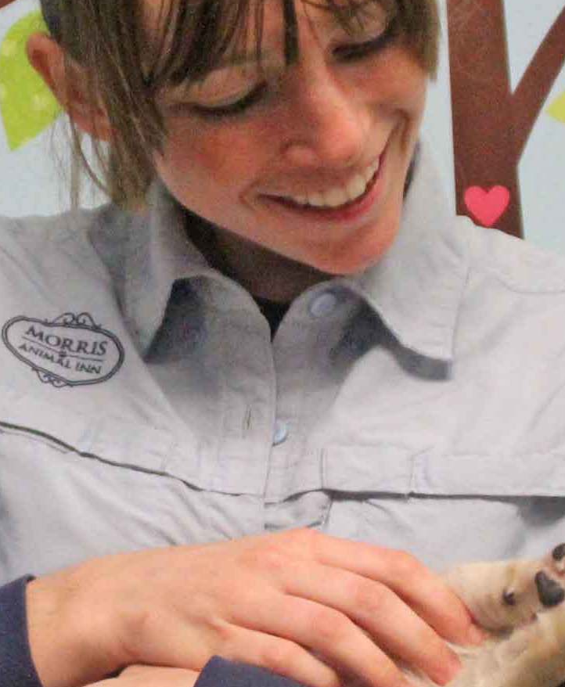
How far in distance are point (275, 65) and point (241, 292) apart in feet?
0.65

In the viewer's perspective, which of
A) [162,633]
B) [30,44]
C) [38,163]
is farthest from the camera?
[38,163]

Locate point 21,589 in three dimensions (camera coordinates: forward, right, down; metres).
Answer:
(0.92, -0.16, 0.15)

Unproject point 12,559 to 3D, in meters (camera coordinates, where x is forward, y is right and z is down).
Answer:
(1.02, -0.19, 0.15)

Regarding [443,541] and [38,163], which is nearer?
[443,541]

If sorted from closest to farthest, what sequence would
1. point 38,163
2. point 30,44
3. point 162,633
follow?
point 162,633
point 30,44
point 38,163

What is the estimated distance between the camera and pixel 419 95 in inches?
38.7

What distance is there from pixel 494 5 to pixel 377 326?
523 mm

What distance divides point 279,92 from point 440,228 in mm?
207

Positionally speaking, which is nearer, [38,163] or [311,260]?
[311,260]

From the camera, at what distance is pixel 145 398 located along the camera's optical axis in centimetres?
104

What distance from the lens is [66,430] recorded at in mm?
1019

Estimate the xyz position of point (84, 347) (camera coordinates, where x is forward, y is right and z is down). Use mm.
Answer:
(1065, -143, 3)

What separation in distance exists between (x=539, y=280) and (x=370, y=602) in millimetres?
311

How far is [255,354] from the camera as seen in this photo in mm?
1050

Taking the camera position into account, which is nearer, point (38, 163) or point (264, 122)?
point (264, 122)

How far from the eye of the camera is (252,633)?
0.87 metres

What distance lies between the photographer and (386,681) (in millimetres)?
892

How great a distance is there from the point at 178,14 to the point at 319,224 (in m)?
0.17

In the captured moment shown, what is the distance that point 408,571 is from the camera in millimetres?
904

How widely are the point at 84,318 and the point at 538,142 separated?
0.56 m

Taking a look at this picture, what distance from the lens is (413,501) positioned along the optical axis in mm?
982

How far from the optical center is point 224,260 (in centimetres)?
112
